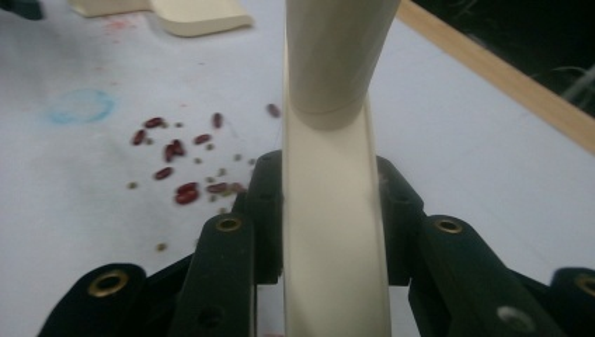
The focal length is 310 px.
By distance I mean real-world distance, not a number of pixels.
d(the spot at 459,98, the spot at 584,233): 16.2 cm
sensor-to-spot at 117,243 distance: 20.0 cm
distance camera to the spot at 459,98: 32.7 cm
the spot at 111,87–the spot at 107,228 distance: 14.5 cm
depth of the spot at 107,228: 20.5 cm
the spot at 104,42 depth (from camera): 31.9 cm
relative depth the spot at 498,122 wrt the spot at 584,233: 6.7 cm
